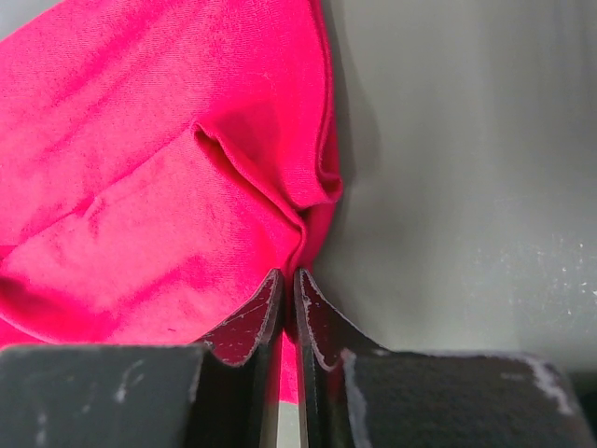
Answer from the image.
Give the 3D distance separating point <492, 302> and point <513, 243>. Report lengths in cm. No need to be exact.
=> 2
What's nearer the camera in this picture, point <492, 302> or point <523, 53>?
=> point <523, 53>
depth from camera for point <179, 116>
Report lengths in cm. No need to be exact.
=> 16
Which is closer: point <506, 321>, point <190, 130>?
=> point <506, 321>
Need to know the nearer one: point <513, 243> or point <149, 290>.
=> point <513, 243>
Please determine how far apart point <190, 130> and point <179, 116> are. Report lengths in cm. No need to be exact.
=> 1
